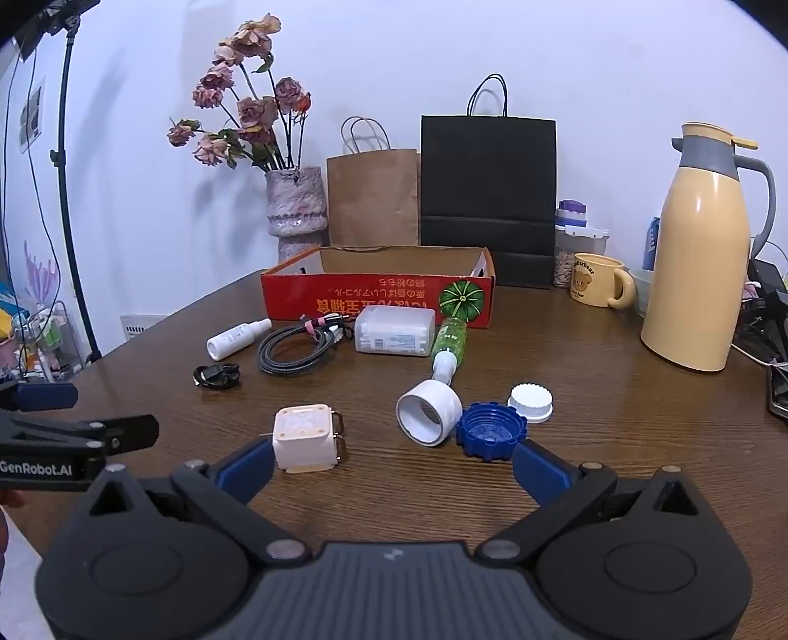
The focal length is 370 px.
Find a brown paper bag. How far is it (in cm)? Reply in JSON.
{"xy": [373, 187], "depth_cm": 70.3}
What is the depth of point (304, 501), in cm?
22.7
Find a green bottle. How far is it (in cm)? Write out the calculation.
Location: (449, 340)
Edge pixels: (433, 345), (462, 354)
Size in the image = √((462 - 433)² + (354 - 345)²) = 30 px
True size ≈ 3.1 cm
Distance = focal length × true size / size in the image = 370 × 3.1 / 30 = 38.2 cm
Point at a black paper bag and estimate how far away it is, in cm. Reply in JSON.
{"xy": [488, 172], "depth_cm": 59.6}
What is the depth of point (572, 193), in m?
0.666
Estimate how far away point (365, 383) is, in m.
0.364
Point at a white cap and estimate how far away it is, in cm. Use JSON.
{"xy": [532, 400], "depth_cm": 29.8}
